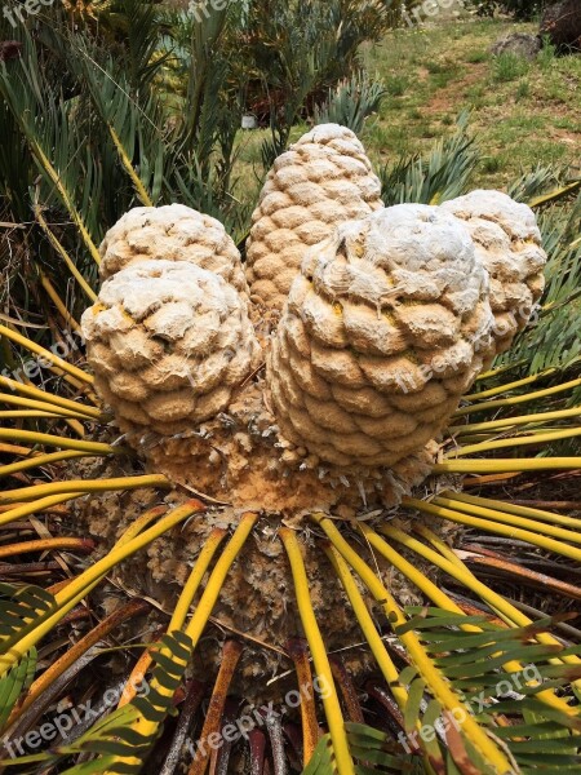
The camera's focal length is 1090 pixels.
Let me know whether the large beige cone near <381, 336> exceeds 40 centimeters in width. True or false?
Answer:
false
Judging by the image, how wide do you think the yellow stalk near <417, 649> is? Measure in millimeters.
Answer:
about 17 millimeters
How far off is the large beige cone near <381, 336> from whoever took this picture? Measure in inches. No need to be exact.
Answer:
about 47 inches
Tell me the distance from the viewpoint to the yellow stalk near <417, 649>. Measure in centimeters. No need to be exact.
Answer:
about 111 centimeters
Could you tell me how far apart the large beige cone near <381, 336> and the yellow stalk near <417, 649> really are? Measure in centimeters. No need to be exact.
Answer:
about 33 centimeters
